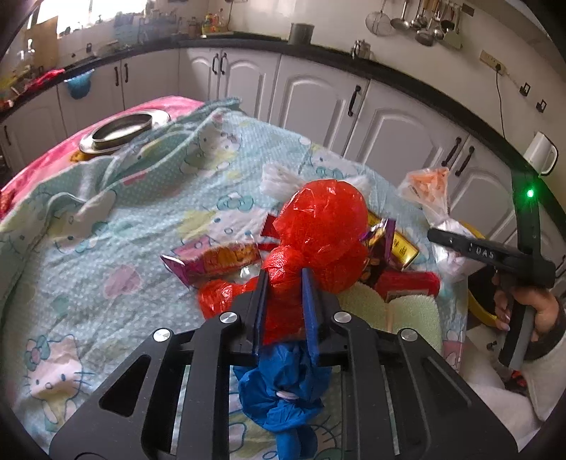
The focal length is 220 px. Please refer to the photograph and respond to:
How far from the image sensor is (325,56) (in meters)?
0.613

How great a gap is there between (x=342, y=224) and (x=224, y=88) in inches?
46.65

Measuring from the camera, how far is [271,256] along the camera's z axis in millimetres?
128

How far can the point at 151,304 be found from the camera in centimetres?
14.1

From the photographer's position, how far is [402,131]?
0.630 metres

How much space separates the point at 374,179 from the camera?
1.102 ft

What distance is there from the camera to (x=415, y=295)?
0.159 metres

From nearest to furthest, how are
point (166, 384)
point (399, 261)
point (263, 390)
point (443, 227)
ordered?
point (166, 384) < point (263, 390) < point (399, 261) < point (443, 227)

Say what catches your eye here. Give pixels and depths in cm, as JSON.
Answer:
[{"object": "metal dish", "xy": [120, 131], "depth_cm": 31.6}, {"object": "crumpled red plastic bag", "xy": [318, 219], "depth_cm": 12.9}, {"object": "cartoon-print cloth", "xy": [142, 219], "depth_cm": 19.0}, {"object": "knotted blue bag", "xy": [283, 389], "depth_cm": 10.5}]

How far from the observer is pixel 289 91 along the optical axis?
0.802 meters

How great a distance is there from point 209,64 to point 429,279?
134.7cm

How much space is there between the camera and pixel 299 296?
0.117m

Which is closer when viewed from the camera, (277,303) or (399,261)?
(277,303)

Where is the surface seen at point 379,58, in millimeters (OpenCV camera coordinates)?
(556, -958, 884)

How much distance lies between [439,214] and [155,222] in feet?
1.095

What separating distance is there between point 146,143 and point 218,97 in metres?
1.004

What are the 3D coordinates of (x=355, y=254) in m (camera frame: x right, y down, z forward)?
(0.048, 0.020, 0.139)

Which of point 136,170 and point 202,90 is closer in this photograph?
point 136,170
